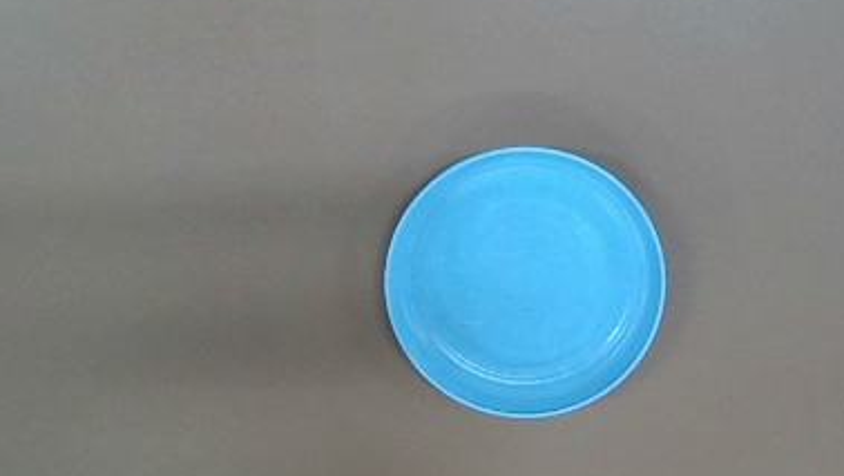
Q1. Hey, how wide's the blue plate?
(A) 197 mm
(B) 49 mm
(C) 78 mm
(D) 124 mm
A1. (A)

